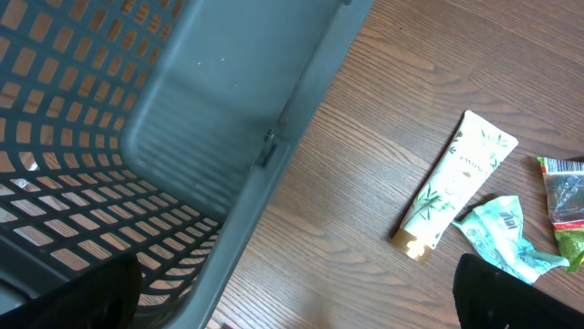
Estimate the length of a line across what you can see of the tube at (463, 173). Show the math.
Actual size ≈ 21.2 cm
Endpoints: (412, 258), (492, 125)
Size in pixels = √((492 - 412)² + (258 - 125)²) = 155 px
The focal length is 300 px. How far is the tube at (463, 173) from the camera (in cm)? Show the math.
Depth = focal length · actual size / size in pixels = 300 · 21.2 / 155 = 41.0 cm
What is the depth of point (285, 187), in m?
0.439
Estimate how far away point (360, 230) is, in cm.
42.4
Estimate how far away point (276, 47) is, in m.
0.444
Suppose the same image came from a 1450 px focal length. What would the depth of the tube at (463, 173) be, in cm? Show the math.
Depth = focal length · actual size / size in pixels = 1450 · 21.2 / 155 = 198.3 cm
